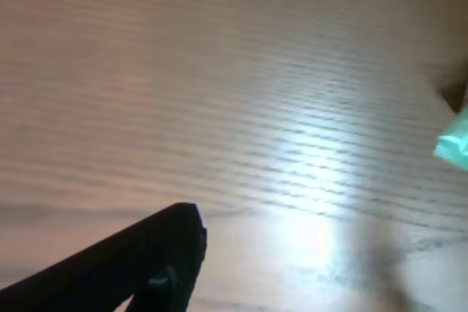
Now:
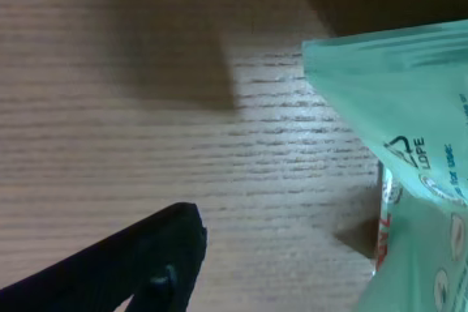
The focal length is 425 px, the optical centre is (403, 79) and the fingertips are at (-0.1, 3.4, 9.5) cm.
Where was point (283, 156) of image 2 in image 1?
[423, 31]
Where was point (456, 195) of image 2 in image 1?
out of view
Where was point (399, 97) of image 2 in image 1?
out of view
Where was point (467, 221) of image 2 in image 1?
out of view
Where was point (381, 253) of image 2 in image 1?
[466, 103]
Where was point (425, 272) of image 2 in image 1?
out of view
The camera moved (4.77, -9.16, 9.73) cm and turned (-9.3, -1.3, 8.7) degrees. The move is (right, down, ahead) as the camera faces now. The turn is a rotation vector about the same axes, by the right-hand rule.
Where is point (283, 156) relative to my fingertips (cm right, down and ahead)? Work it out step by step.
Same point in image 1: (423, 31)
Lens distortion: small
Without the rotation = (423, 31) rotated by (9.3, 1.3, -8.7) degrees = (420, -44)
Disparity in y = -44 - 156 = -200 px
Pixels from centre = -44 - 79 = -123 px
Depth = (focal length × move down - pixels from centre × move ahead) / disparity = (425 × (-9.16) - (-123) × 9.73) / (-200) = (-3893 - (-1196.79)) / (-200) = -2696.21 / (-200) = 13.5 cm
Right of the camera = (x - centre x) × depth / focal length = (283 - 403) × 13.5 / 425 = -3.8 cm
Down from the camera = (y - centre y) × depth / focal length = (156 - 79) × 13.5 / 425 = 2.4 cm
From the fingertips = (right, down, depth) - fingertips = (-3.8, 2.4, 13.5) - (-0.1, 3.4, 9.5) = (-3.7, -1.0, 4.0) cm
Between the fingers? no
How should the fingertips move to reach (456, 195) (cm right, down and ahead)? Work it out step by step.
Same point in image 1: out of view, so can't triangulate
Estimated depth ≈ 9.2 cm
Right of the camera = (x - centre x) × depth / focal length = (456 - 403) × 9.2 / 425 = 1.1 cm
Down from the camera = (y - centre y) × depth / focal length = (195 - 79) × 9.2 / 425 = 2.5 cm
From the fingertips = (right, down, depth) - fingertips = (1.1, 2.5, 9.2) - (-0.1, 3.4, 9.5) = (1.2, -0.9, -0.3) cm
Between the fingers? yes
